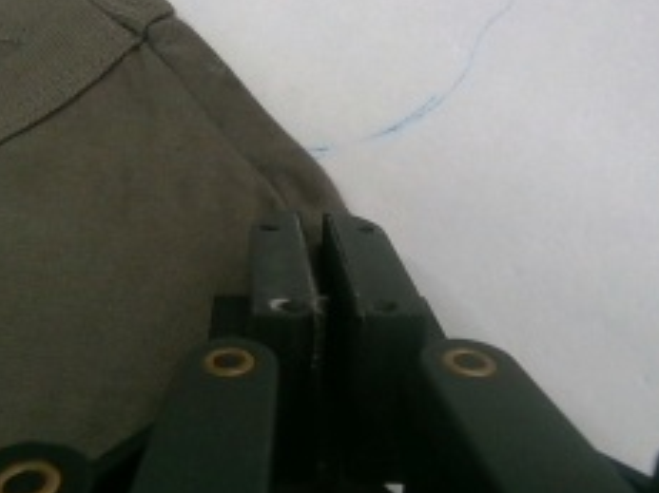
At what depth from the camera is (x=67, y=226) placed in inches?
4.08

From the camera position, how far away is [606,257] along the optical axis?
120 mm

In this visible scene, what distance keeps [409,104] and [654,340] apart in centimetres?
6.3

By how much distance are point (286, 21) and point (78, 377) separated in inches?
3.59

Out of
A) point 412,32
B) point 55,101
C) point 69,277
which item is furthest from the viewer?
point 412,32

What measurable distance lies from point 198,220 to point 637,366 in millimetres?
79

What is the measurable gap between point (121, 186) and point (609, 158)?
3.71 inches

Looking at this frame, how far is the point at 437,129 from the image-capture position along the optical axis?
0.427ft

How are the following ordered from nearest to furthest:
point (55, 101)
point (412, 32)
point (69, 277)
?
point (69, 277) < point (55, 101) < point (412, 32)

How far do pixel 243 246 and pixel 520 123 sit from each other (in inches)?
2.59

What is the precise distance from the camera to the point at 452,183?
12.5 cm

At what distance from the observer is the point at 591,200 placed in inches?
4.91

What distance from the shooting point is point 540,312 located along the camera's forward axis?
0.116m

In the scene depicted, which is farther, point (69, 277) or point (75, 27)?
point (75, 27)

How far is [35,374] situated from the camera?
0.092 metres

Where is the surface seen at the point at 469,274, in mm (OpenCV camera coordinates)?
(25, 5, 118)

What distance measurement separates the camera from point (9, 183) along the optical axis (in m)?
0.109

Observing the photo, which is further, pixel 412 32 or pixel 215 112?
pixel 412 32

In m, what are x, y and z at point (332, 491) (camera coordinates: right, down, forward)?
(0.000, 0.032, 0.083)

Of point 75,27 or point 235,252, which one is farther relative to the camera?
point 75,27

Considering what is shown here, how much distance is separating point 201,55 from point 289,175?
1.49 inches

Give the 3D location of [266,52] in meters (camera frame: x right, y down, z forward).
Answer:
(-0.014, -0.043, 0.137)

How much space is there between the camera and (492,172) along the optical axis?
4.99 inches
